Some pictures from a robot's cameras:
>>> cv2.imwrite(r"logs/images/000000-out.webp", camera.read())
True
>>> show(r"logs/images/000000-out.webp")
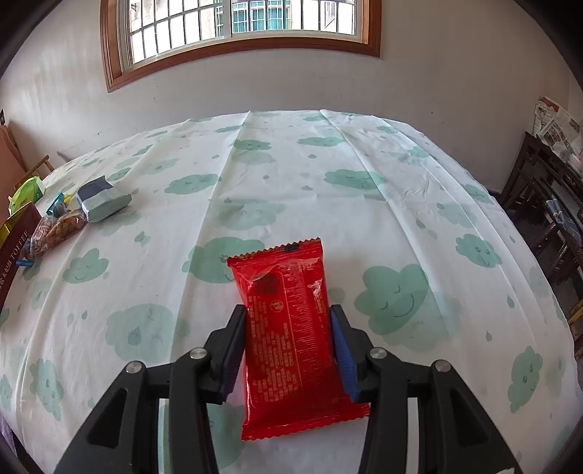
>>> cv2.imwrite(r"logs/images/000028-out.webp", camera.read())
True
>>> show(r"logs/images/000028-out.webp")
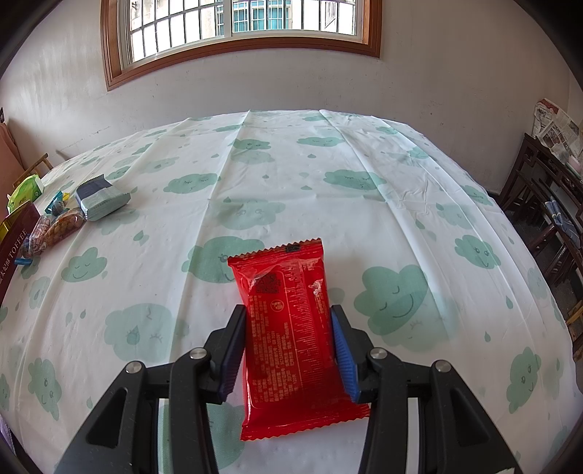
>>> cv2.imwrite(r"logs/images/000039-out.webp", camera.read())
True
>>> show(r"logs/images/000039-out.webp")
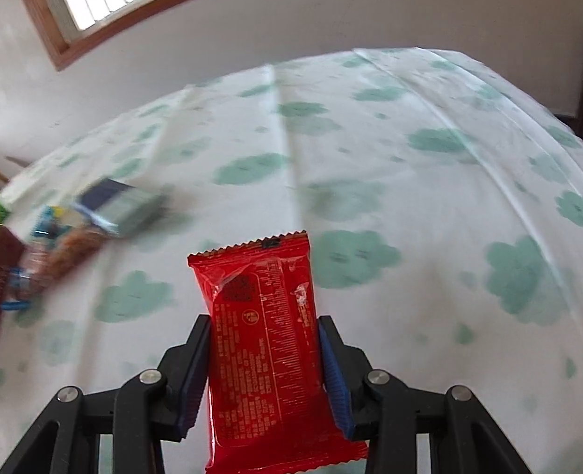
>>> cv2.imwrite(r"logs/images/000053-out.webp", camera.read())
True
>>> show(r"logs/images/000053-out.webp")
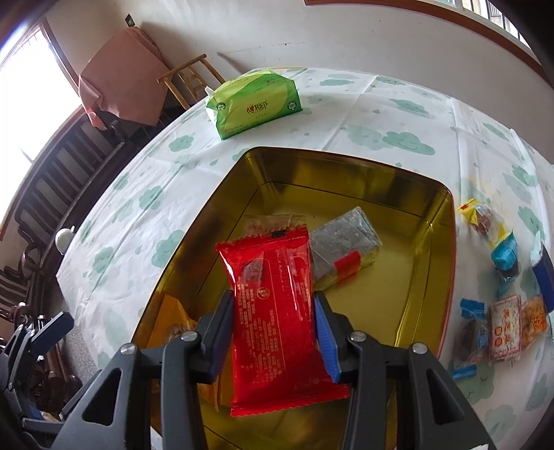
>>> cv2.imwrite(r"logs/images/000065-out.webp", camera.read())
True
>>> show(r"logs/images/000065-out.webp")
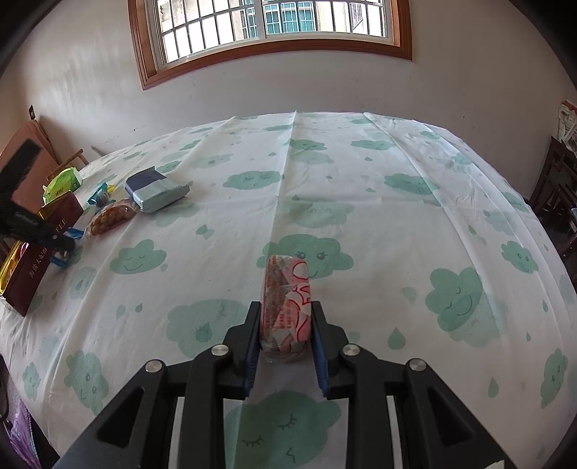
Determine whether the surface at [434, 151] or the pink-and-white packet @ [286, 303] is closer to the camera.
the pink-and-white packet @ [286, 303]

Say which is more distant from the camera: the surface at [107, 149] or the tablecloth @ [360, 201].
the surface at [107, 149]

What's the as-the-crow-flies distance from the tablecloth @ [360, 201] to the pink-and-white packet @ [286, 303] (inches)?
5.5 inches

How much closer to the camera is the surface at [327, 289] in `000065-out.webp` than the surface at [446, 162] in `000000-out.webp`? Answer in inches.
6.2 inches

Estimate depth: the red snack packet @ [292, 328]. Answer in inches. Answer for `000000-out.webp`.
4.1 inches

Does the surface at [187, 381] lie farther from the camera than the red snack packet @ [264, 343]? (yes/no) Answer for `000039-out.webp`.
no

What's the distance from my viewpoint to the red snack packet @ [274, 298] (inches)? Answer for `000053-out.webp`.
4.4 inches

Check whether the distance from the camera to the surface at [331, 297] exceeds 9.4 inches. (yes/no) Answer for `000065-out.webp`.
no

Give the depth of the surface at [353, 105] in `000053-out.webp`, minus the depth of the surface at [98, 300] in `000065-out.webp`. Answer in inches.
4.7 inches

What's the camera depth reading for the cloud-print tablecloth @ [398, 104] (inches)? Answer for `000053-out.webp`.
9.8 inches

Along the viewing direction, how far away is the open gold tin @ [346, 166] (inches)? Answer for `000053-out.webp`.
6.0 inches

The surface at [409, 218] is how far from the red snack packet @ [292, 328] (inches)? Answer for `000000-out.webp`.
6.2 inches

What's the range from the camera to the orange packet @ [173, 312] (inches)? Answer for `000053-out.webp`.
5.4 inches

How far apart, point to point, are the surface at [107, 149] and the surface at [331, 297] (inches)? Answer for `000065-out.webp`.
77.7 inches

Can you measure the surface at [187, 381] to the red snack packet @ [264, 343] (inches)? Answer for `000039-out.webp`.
1.5 inches

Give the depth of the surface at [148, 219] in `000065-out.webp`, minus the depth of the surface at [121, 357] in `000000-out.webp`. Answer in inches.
4.5 inches

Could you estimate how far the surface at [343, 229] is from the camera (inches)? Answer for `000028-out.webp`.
7.0 inches

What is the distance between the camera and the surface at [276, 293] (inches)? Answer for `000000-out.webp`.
4.5 inches

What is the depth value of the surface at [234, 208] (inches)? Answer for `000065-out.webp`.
8.3 inches

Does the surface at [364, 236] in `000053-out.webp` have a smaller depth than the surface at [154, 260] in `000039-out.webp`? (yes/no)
yes

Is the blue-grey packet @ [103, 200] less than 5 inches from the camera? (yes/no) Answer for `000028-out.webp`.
no

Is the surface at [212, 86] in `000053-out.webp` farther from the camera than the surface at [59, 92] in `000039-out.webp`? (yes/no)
yes

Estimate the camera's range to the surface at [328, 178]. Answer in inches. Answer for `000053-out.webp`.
6.9 inches

